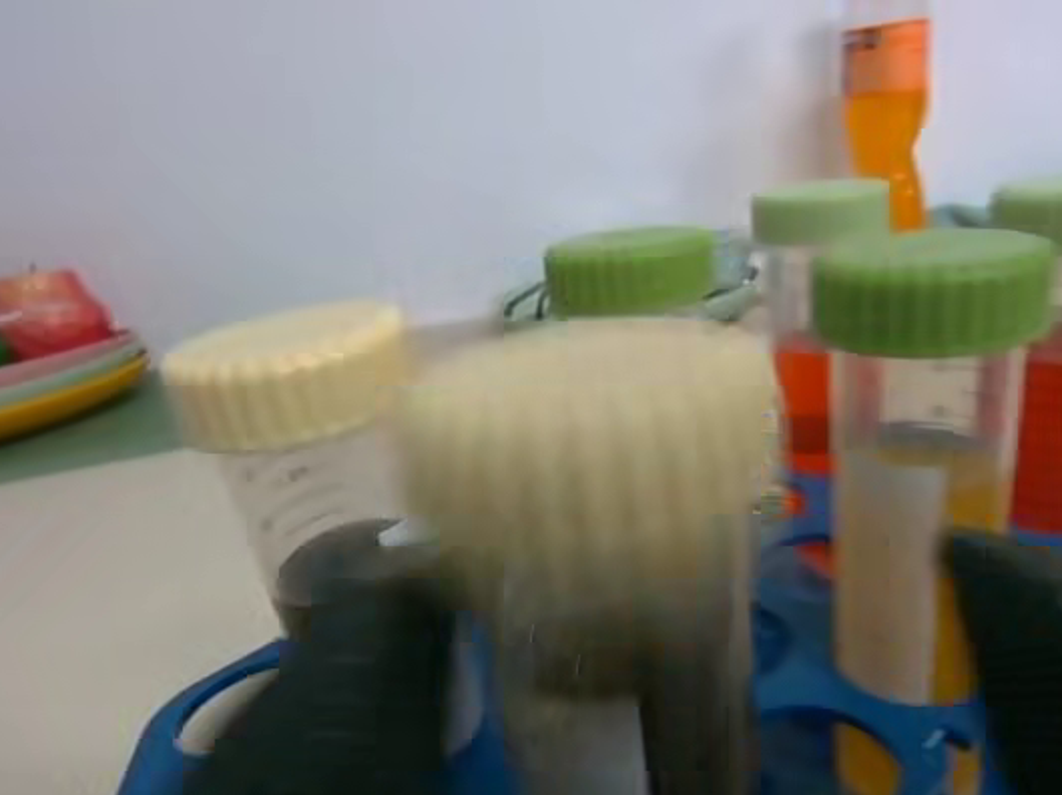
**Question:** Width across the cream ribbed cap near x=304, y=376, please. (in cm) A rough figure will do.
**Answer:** Approx. 3 centimeters.

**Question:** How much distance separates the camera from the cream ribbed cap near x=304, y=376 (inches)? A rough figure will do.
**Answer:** Approx. 4 inches.

